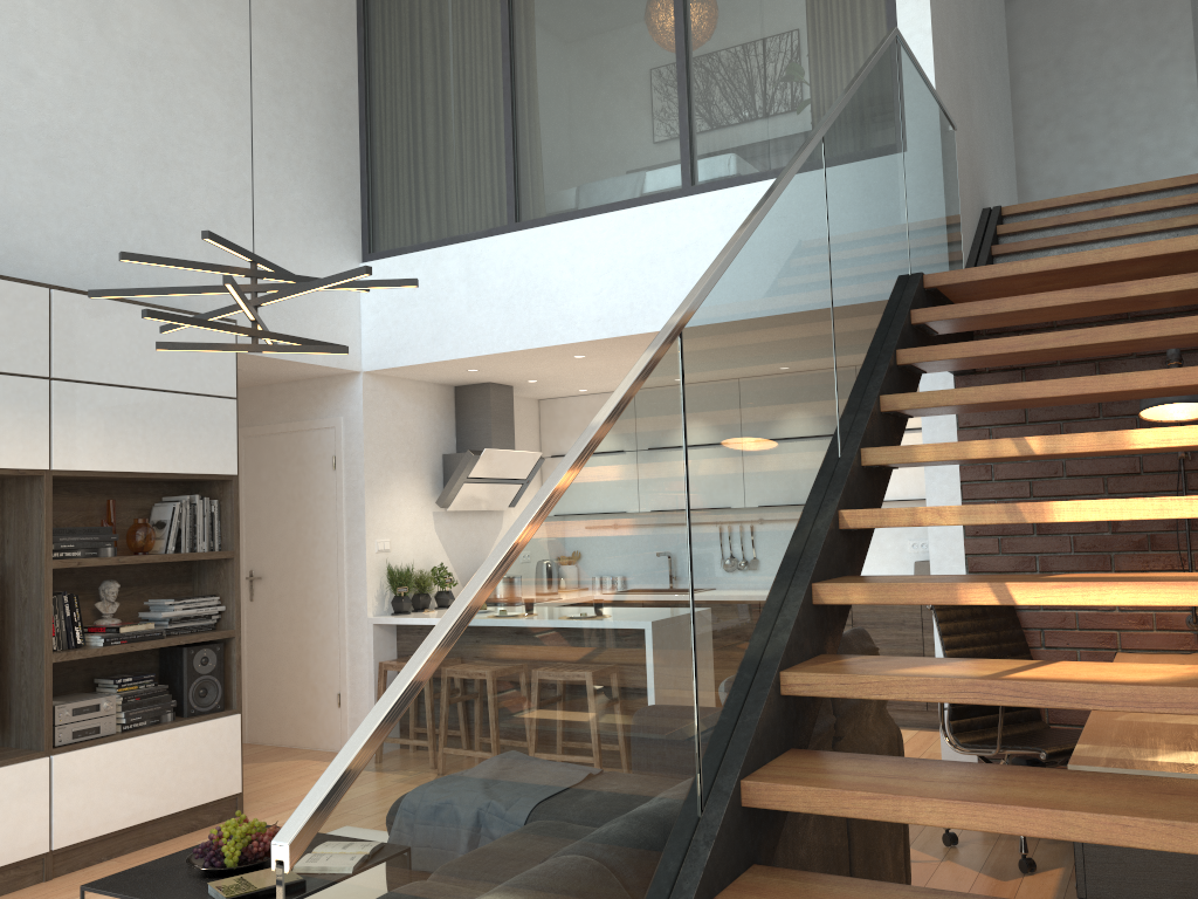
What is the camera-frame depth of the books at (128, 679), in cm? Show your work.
Edge pixels: (94, 683), (155, 676)
Real size across the line of sight ≈ 28.9 cm
Size in pixels = √((155 − 94)² + (683 − 676)²) = 61 px
Focal length ≈ 1040 px
Distance = focal length × real size / size in pixels = 1040 × 28.9 / 61 = 492.7 cm
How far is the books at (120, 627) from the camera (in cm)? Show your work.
Edge pixels: (87, 627), (155, 626)
Real size across the line of sight ≈ 31.6 cm
Size in pixels = √((155 − 87)² + (627 − 626)²) = 68 px
Distance = focal length × real size / size in pixels = 1040 × 31.6 / 68 = 483.3 cm
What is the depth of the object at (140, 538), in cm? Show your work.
Edge pixels: (140, 517), (140, 554)
Real size across the line of sight ≈ 17.3 cm
Size in pixels = 554 − 517 = 37 px
Distance = focal length × real size / size in pixels = 1040 × 17.3 / 37 = 486.3 cm
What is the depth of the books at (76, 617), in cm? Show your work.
Edge pixels: (73, 593), (79, 647)
Real size across the line of sight ≈ 24.1 cm
Size in pixels = √((79 − 73)² + (647 − 593)²) = 54 px
Distance = focal length × real size / size in pixels = 1040 × 24.1 / 54 = 464.1 cm
